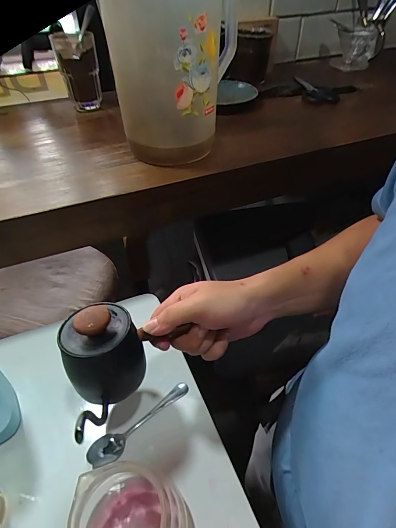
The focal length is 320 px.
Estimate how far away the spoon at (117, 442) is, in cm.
39.0
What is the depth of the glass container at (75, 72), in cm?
62.2
